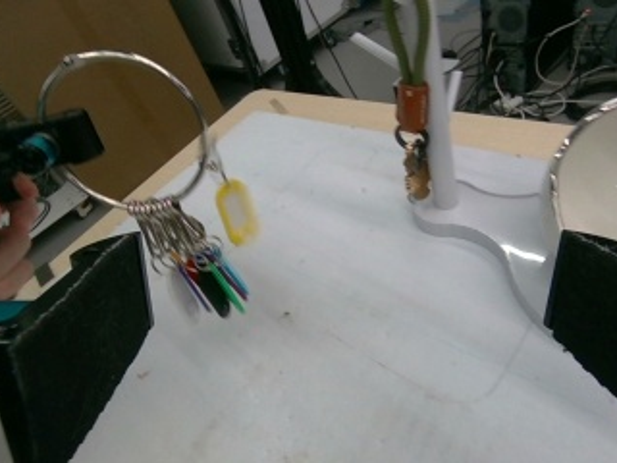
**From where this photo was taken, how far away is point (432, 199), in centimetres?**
In this image, the depth of point (432, 199) is roughly 37.6 centimetres.

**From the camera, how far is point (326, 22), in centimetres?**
From the viewpoint of this photo, point (326, 22) is 241.3 centimetres away.

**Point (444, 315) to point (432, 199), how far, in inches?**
The distance of point (444, 315) from point (432, 199) is about 4.4 inches.

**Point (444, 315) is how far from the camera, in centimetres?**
From the viewpoint of this photo, point (444, 315) is 31.0 centimetres away.

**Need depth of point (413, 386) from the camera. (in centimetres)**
From the lens, point (413, 386) is about 28.3 centimetres away.

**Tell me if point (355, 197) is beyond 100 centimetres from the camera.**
No

